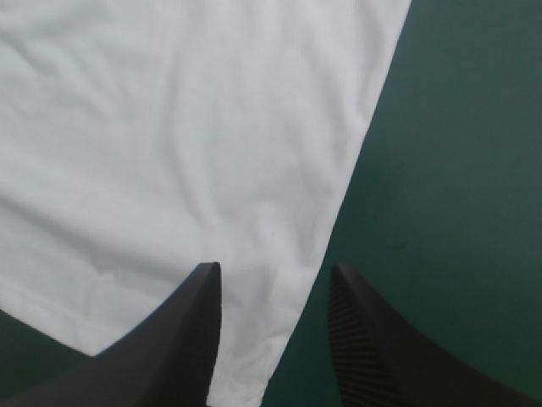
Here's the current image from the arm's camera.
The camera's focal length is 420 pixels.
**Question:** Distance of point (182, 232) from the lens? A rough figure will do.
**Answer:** Roughly 25 centimeters from the viewpoint.

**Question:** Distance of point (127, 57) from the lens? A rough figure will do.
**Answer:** Roughly 23 centimeters from the viewpoint.

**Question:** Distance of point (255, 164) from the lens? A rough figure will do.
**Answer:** Roughly 24 centimeters from the viewpoint.

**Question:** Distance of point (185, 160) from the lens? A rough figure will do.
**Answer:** Roughly 24 centimeters from the viewpoint.

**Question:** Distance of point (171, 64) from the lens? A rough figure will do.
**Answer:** Roughly 22 centimeters from the viewpoint.

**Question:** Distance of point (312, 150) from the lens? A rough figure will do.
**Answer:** Roughly 22 centimeters from the viewpoint.

